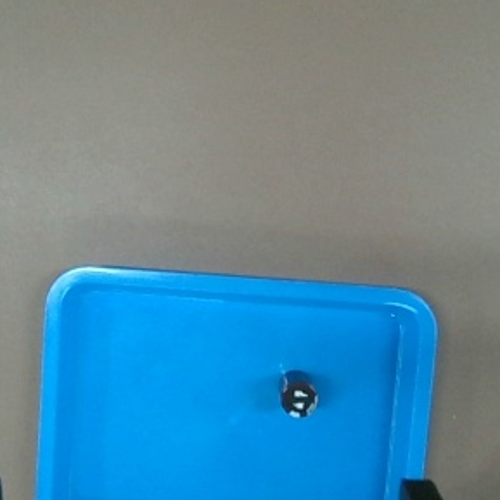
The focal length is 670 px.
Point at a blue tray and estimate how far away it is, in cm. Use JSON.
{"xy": [177, 467], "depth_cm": 59.8}
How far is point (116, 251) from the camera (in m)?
0.588
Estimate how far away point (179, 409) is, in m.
0.595
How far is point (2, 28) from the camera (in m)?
0.579
